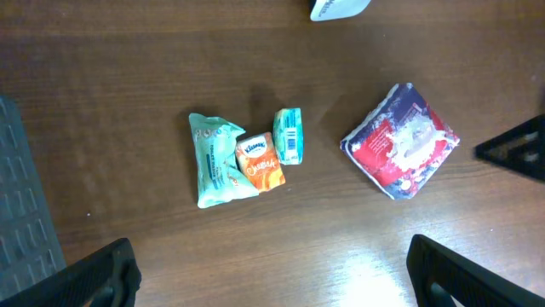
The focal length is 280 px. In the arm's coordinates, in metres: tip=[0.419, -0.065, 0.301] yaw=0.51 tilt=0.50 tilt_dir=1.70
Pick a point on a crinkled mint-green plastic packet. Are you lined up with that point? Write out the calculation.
Crinkled mint-green plastic packet: at (224, 184)
Where the gripper would land: (231, 180)
Error right in the picture ≈ -0.008 m
Error up in the picture ≈ -0.005 m
Picture right, in the arm's axes = (cos(yaw), sin(yaw)) = (cos(0.51), sin(0.51)) = (0.873, 0.488)
Picture up, in the arm's axes = (-sin(yaw), cos(yaw)) = (-0.488, 0.873)
Move = error right × picture right + error up × picture up = -0.008 × (0.873, 0.488) + (-0.005) × (-0.488, 0.873) = (-0.005, -0.008) m
Target = tip + move = (0.419, -0.065) + (-0.005, -0.008) = (0.414, -0.073) m
Length of the move = √((-0.005)² + (-0.008)²) = 0.009 m
Lined up (within 0.02 m)? 0.009 < 0.02, so yes
